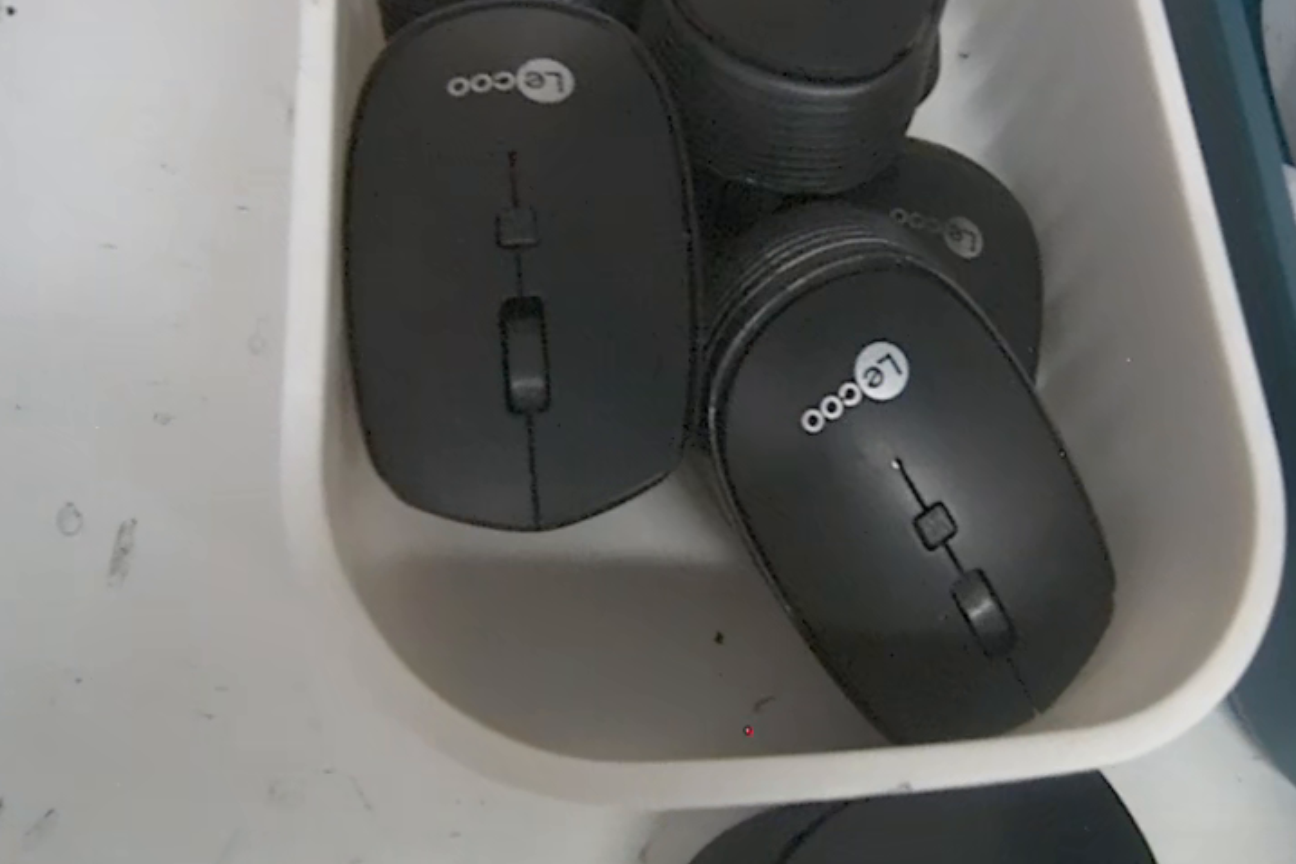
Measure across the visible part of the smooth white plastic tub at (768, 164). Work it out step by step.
Actual size ≈ 16.1 cm
Edge pixels: (291, 150), (1202, 177)
Size in pixels = √((1202 - 291)² + (177 - 150)²) = 911 px
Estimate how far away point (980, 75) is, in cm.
29.6
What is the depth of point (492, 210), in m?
0.196
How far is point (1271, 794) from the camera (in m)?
0.262
